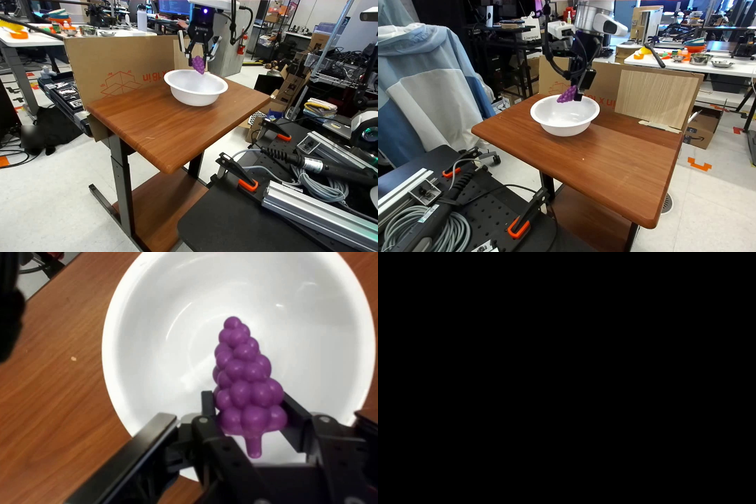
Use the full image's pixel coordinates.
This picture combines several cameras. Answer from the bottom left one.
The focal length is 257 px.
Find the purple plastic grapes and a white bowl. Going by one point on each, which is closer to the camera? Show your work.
Purple plastic grapes: pixel (246, 374), depth ≈ 13.8 cm
White bowl: pixel (147, 342), depth ≈ 24.3 cm
Compare the depths: 13.8 < 24.3
Closer to the camera: purple plastic grapes
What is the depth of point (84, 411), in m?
0.270
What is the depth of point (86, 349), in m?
0.262
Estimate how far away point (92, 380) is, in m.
0.266
